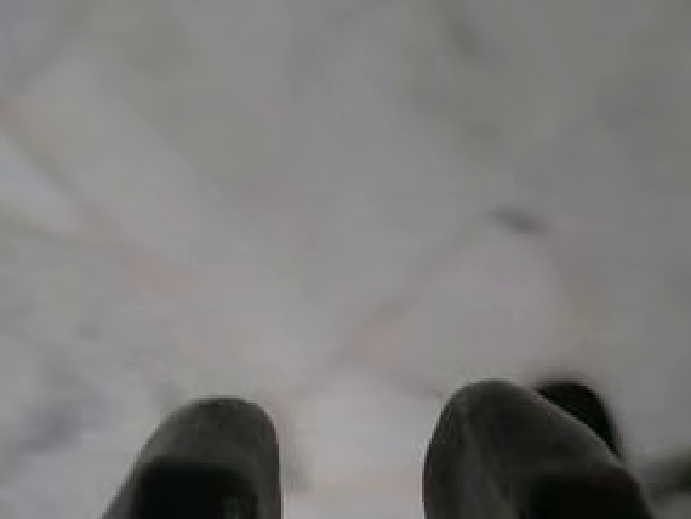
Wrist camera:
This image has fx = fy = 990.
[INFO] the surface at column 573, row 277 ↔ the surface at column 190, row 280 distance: 260 mm.
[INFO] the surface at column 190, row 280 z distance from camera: 699 mm.
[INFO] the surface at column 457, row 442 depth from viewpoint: 93 mm.
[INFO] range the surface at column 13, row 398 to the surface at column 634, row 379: 443 mm.
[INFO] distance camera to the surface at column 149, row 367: 698 mm.
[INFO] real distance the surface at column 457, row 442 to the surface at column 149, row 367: 626 mm.
